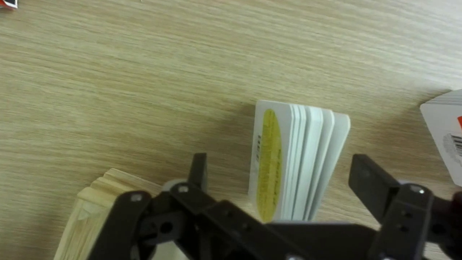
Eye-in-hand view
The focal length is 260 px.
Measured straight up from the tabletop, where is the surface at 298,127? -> about 10.1 cm
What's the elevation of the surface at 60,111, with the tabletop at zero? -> about 0.0 cm
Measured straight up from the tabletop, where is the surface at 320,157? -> about 10.2 cm
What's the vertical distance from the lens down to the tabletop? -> about 23.5 cm
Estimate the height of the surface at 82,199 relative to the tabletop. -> about 6.1 cm
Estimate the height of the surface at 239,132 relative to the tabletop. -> about 0.0 cm
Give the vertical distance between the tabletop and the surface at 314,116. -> about 10.0 cm
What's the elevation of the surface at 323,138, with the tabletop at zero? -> about 10.1 cm
